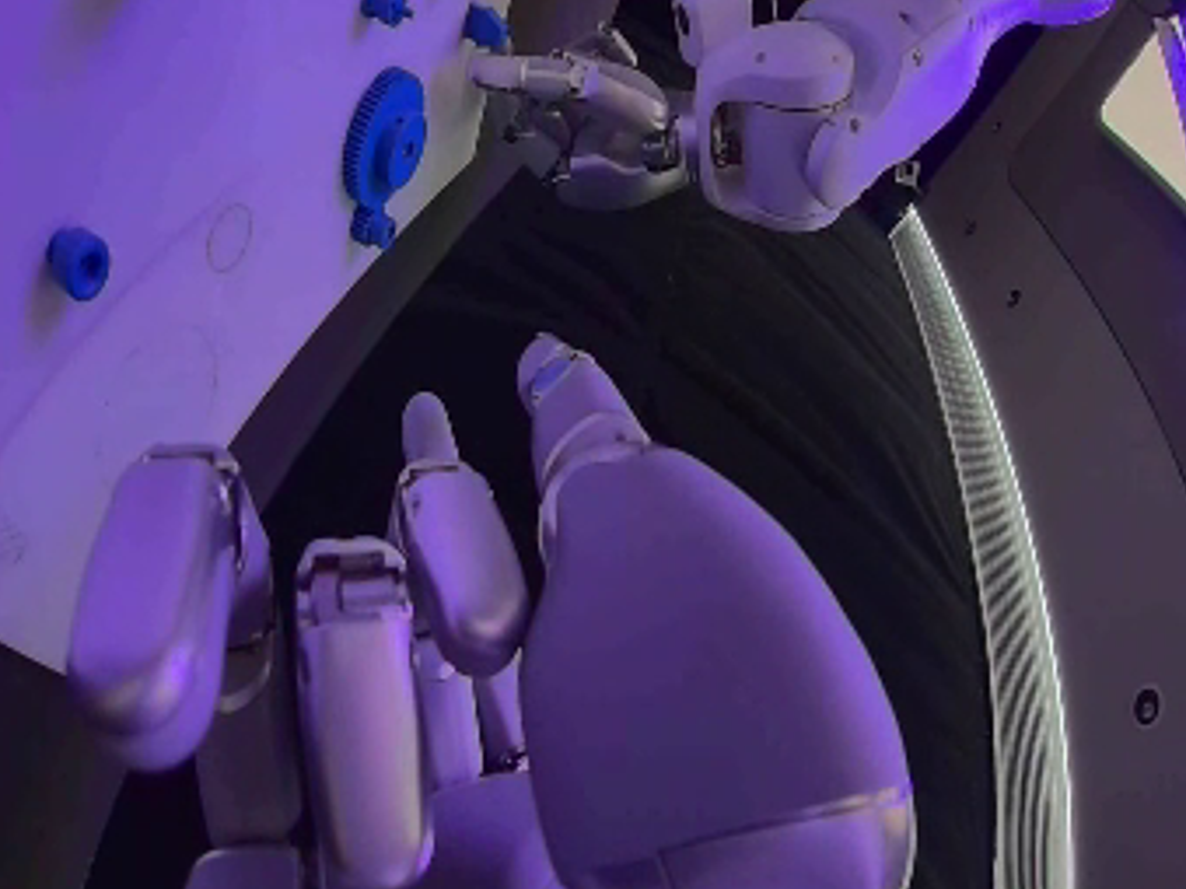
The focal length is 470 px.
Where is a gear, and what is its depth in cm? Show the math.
Pixel: (386, 127)
Opposite edges: (353, 237), (408, 71)
Apparent size = √((408 - 353)² + (237 - 71)²) = 175 px
Real size ≈ 7.7 cm
Depth = focal length × real size / apparent size = 470 × 7.7 / 175 = 20.7 cm
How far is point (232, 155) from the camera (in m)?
0.119
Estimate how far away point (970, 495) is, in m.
1.254
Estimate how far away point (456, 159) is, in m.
0.327
